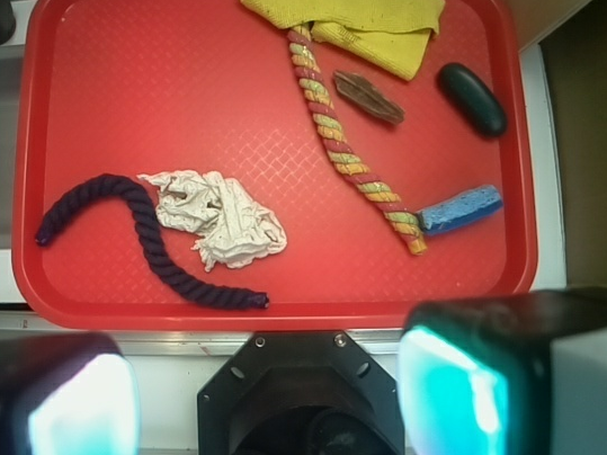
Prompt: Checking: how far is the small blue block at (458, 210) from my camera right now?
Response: About 29cm.

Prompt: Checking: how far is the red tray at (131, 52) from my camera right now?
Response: About 28cm.

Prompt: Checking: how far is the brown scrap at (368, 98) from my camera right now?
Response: About 29cm.

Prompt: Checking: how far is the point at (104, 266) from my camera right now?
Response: About 27cm.

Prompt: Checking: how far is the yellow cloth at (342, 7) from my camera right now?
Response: About 29cm.

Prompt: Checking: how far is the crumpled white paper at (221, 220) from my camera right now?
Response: About 26cm.

